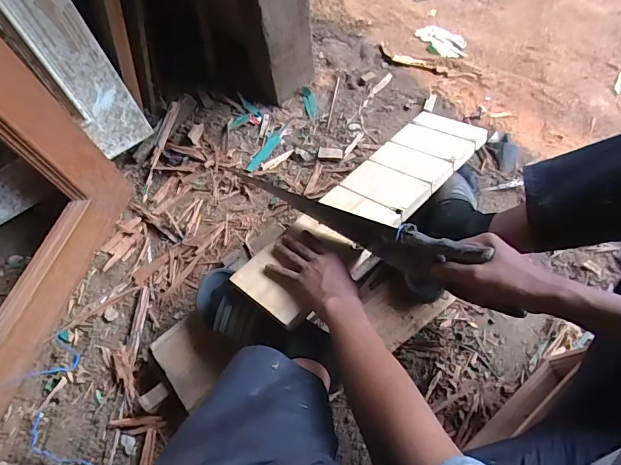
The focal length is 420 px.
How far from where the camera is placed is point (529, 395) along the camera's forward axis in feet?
2.097

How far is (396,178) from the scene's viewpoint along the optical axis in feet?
2.229

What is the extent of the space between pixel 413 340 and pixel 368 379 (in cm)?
31.9

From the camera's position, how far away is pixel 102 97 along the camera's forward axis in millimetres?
756

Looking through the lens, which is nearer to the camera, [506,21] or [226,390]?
[226,390]

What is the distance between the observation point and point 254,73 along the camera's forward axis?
99.8 centimetres

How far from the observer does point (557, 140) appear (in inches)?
33.48

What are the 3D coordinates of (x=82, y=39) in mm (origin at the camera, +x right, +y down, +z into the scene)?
(-373, -317, 691)

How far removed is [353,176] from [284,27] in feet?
1.115

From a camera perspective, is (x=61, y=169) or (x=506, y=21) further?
(x=506, y=21)

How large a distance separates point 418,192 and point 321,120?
36.2cm

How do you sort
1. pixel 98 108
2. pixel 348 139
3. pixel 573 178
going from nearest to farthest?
pixel 573 178 → pixel 98 108 → pixel 348 139

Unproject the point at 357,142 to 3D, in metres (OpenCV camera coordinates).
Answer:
(0.100, -0.189, 0.886)

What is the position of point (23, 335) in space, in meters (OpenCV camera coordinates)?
(-0.483, 0.173, 0.708)

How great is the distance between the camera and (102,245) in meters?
0.809

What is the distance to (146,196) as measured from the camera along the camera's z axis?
868 millimetres

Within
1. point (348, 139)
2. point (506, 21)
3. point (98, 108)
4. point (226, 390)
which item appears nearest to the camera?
point (226, 390)

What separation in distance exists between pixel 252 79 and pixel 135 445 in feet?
2.626

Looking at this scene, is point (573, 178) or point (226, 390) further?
point (573, 178)

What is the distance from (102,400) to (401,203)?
57.6 centimetres

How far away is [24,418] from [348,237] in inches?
23.12

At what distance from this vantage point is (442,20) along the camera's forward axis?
3.303ft

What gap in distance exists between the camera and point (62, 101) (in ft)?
2.326
